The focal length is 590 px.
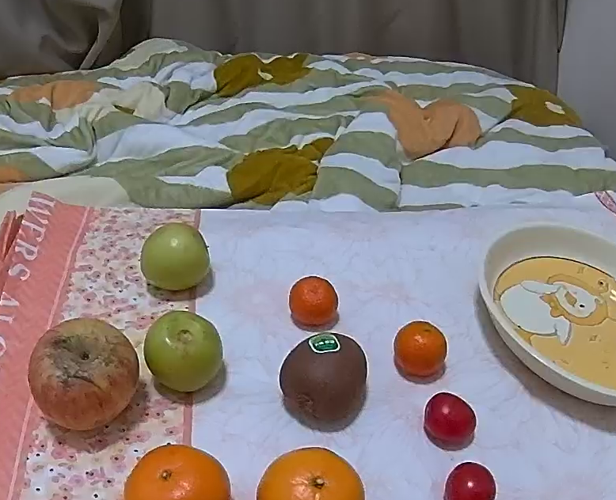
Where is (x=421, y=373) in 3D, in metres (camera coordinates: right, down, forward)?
(0.080, 0.082, 0.400)

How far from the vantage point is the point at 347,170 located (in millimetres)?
913

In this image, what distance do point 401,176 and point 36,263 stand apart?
680 millimetres

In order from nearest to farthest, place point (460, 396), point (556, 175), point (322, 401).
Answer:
point (322, 401), point (460, 396), point (556, 175)

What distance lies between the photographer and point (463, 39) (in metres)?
1.653

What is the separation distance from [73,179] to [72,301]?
1.601ft

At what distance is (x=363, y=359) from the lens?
0.384 m

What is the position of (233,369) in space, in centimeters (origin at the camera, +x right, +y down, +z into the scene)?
(-5.2, 8.4, 40.8)

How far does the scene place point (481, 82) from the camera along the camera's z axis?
135.9cm

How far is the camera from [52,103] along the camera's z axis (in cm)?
113.2

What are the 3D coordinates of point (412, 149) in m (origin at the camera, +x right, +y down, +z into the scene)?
(0.192, -0.186, 1.063)

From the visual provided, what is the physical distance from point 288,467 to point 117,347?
135 mm

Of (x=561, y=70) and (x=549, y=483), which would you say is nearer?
(x=549, y=483)

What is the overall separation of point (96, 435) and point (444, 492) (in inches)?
9.02

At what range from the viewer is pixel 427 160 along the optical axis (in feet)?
3.510

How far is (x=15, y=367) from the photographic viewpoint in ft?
1.314

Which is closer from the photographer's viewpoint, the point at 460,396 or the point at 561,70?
the point at 460,396

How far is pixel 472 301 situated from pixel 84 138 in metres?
0.836

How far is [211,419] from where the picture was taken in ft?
1.221

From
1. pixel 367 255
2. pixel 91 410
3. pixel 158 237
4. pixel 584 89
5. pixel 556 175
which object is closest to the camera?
pixel 91 410

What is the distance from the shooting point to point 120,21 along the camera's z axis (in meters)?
1.423

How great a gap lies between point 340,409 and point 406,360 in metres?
0.065

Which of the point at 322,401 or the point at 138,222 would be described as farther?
the point at 138,222
